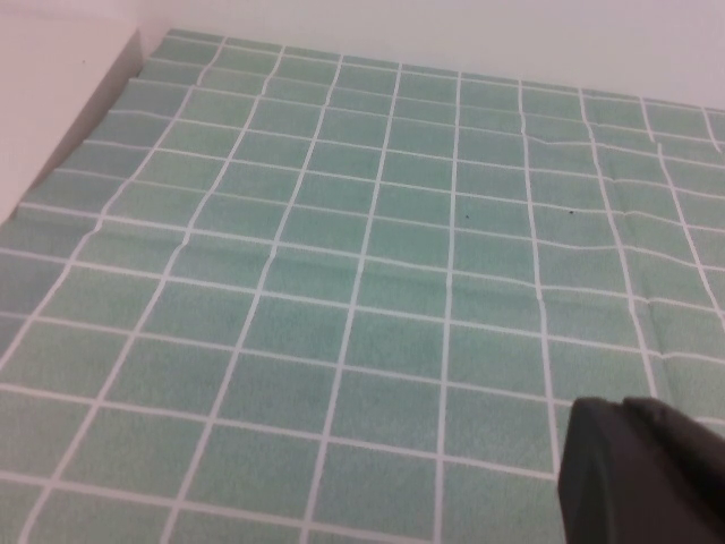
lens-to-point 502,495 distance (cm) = 30.2
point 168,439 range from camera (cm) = 31.2
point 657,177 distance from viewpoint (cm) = 51.6
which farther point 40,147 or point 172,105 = point 172,105
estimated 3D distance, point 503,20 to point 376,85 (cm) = 12.1
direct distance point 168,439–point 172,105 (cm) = 32.7
